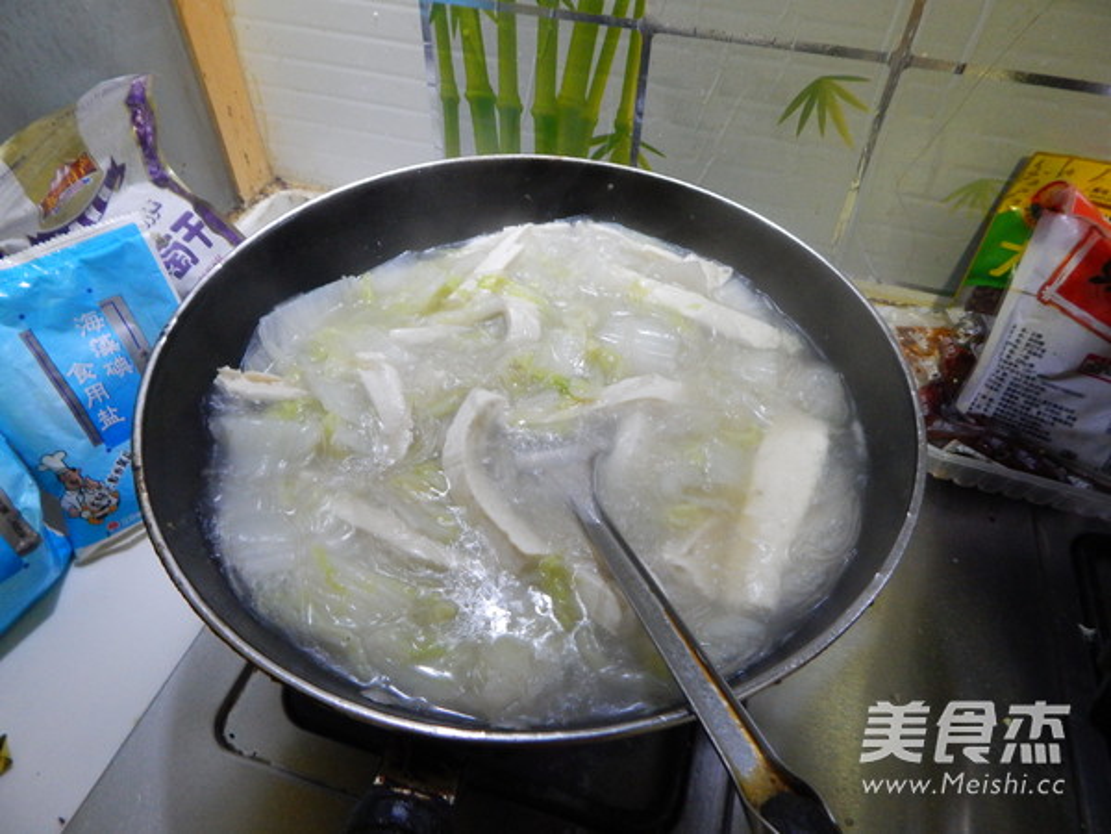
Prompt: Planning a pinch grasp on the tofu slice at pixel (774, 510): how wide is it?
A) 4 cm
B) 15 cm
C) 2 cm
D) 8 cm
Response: C)

